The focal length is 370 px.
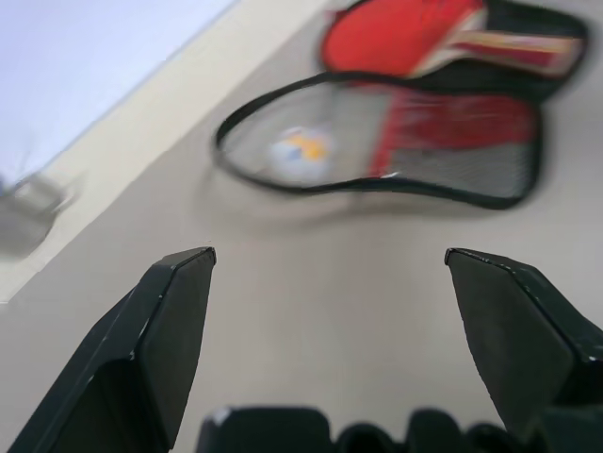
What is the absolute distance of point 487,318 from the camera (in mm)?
83

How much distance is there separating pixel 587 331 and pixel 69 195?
1.960 ft

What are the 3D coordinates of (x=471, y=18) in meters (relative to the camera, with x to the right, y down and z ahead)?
(0.174, -0.216, 0.373)

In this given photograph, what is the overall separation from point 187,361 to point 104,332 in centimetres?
2.1

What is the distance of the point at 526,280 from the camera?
73 millimetres

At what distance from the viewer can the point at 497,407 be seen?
0.254ft

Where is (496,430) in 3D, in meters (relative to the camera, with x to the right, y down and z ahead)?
(0.029, 0.031, 0.055)

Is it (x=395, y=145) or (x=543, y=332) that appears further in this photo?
(x=395, y=145)

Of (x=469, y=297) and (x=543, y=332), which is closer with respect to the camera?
(x=543, y=332)

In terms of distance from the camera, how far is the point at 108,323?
64mm

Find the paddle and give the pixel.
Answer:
[415, 39]

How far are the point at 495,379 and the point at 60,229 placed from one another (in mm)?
542

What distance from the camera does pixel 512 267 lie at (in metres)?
0.077

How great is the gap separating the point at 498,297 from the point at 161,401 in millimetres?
70

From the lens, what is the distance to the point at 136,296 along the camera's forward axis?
0.224 ft

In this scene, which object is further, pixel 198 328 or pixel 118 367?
pixel 198 328

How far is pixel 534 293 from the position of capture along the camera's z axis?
7.0 centimetres

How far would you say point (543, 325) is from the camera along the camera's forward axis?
0.065 metres
